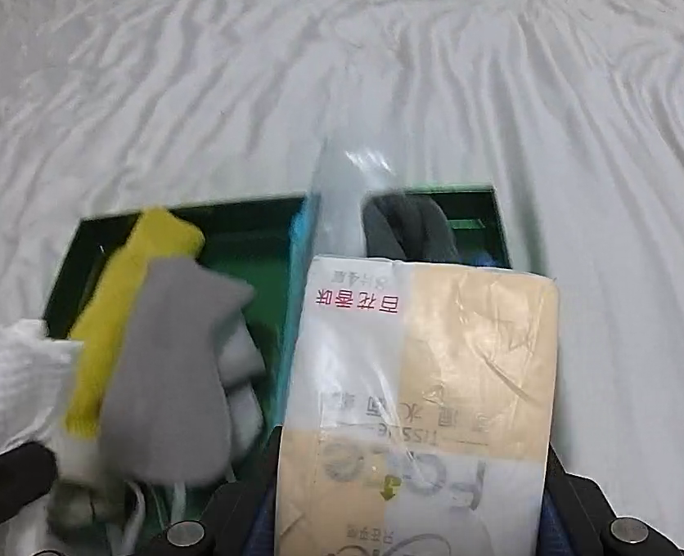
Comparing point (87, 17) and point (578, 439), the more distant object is point (87, 17).
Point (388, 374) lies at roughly 8.9 cm from the camera.
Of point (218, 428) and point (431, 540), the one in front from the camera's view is point (431, 540).
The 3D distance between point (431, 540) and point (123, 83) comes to 48.0 cm.
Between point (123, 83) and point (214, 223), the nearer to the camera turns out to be point (214, 223).
